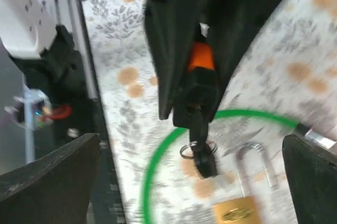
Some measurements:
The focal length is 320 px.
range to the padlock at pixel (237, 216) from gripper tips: 297 mm.
